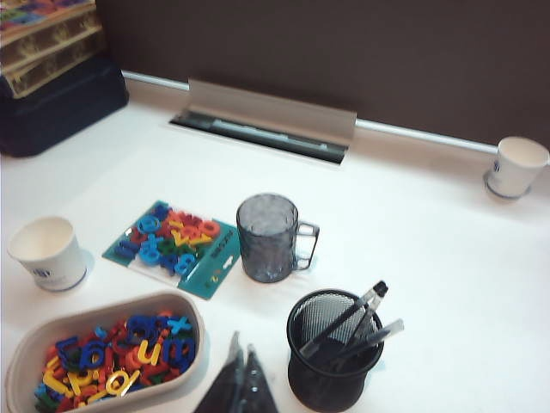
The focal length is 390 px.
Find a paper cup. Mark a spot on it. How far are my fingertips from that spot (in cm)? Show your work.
Where the fingertips would meet: pixel (243, 357), depth: about 9.6 cm
Paper cup: pixel (45, 245), depth: about 50.0 cm
Forward = object depth - fingertip depth = 50.0 - 9.6 = 40.4 cm
Right of the fingertips: about -29.0 cm
Down from the fingertips: about 1.4 cm
Distance = sqrt(forward^2 + right^2 + down^2) = sqrt(40.4^2 + (-29.0)^2 + 1.4^2) = 49.8 cm
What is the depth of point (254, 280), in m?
0.52
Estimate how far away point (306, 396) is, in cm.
39.5
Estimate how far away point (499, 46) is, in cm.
60.3
